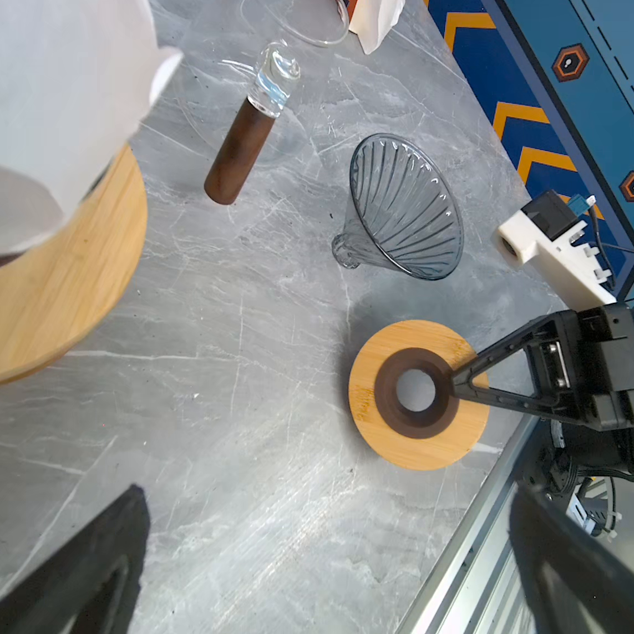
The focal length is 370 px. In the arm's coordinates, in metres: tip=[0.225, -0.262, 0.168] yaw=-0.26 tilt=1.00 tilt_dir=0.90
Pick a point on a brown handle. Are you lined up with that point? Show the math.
Brown handle: at (240, 150)
Spot straight below the gripper: (183, 488)
Error right in the picture ≈ -0.008 m, ignoring height (the point only appears right of the landing spot because of the viewpoint)
Error up in the picture ≈ 0.175 m
Picture right, in the arm's axes = (cos(yaw), sin(yaw)) = (cos(-0.26), sin(-0.26)) = (0.966, -0.257)
Picture up, in the arm's axes = (-sin(yaw), cos(yaw)) = (0.257, 0.966)
Move = error right × picture right + error up × picture up = -0.008 × (0.966, -0.257) + 0.175 × (0.257, 0.966) = (0.037, 0.171) m
Goal = tip + move = (0.225, -0.262) + (0.037, 0.171) = (0.262, -0.091) m
Length of the move = √(0.037² + 0.171²) = 0.175 m
Lined up (within 0.02 m)? 0.175 ≥ 0.02, so no
